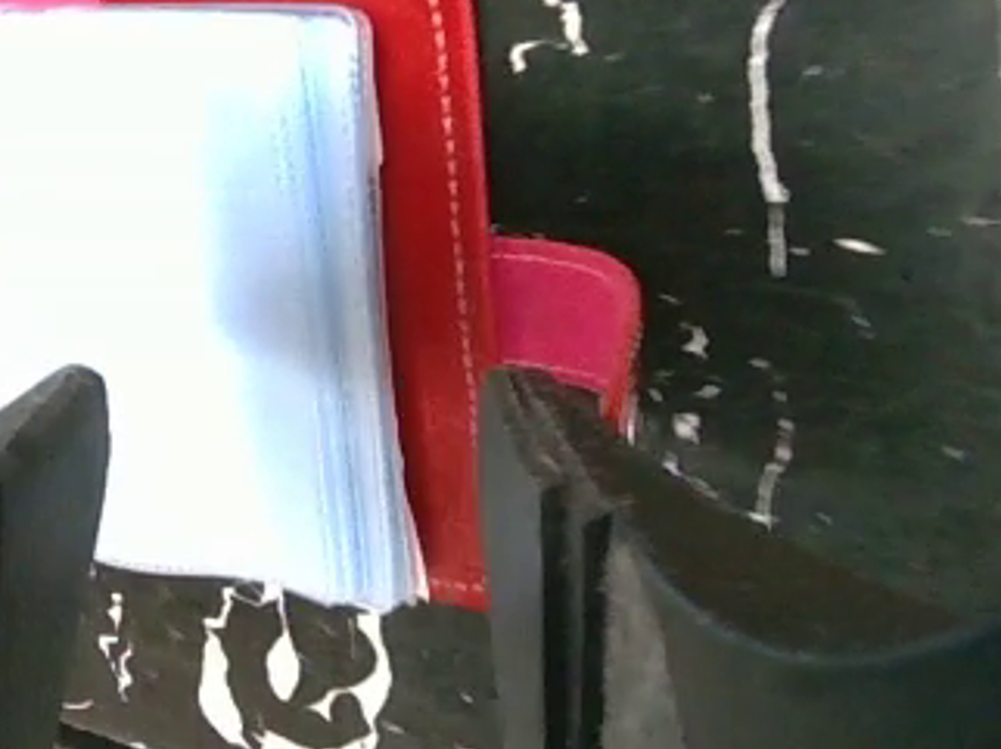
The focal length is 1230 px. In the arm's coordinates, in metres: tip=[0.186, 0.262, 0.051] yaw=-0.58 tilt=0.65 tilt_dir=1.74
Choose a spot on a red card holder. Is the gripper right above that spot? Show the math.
Red card holder: at (439, 271)
Where the gripper would land: (385, 299)
Offset right in the picture ≈ 0.007 m
Offset up in the picture ≈ 0.004 m
Picture right, in the arm's axes = (cos(yaw), sin(yaw)) = (cos(-0.58), sin(-0.58)) = (0.836, -0.548)
Picture up, in the arm's axes = (-sin(yaw), cos(yaw)) = (0.548, 0.836)
Move = offset right × picture right + offset up × picture up = 0.007 × (0.836, -0.548) + 0.004 × (0.548, 0.836) = (0.008, 0.000) m
Target = tip + move = (0.186, 0.262) + (0.008, 0.000) = (0.194, 0.262) m
Length of the move = √(0.008² + 0.000²) = 0.008 m
Lined up (within 0.02 m)? 0.008 < 0.02, so yes
